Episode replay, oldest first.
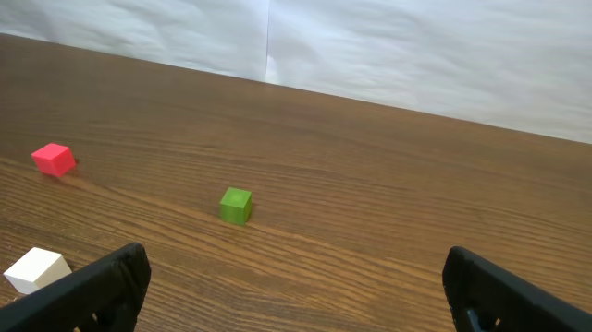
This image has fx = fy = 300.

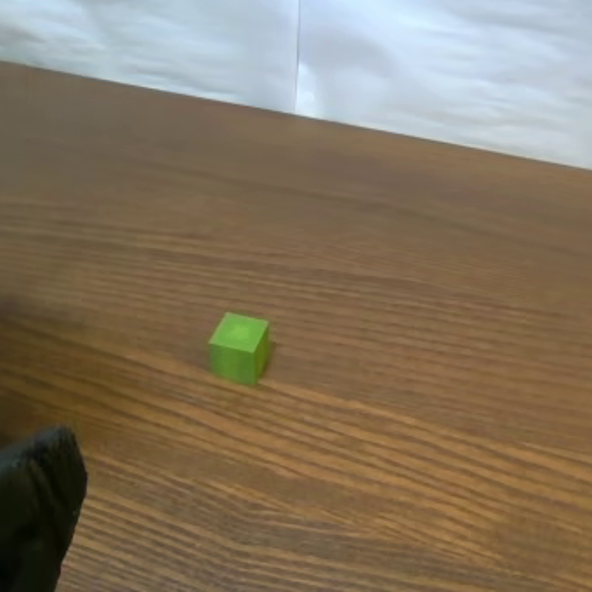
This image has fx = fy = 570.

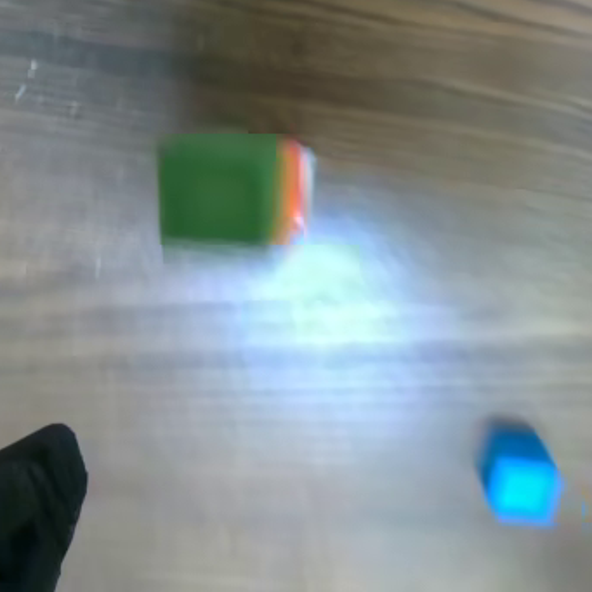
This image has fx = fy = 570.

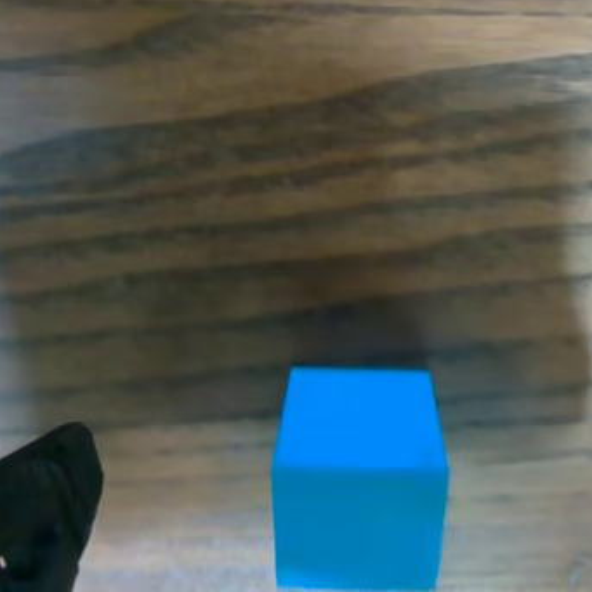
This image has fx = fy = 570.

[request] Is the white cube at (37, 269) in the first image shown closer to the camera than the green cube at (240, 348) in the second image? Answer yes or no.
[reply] yes
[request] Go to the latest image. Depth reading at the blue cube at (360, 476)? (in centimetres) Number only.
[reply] 8.2
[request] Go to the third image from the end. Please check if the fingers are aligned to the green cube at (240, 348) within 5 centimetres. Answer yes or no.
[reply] no
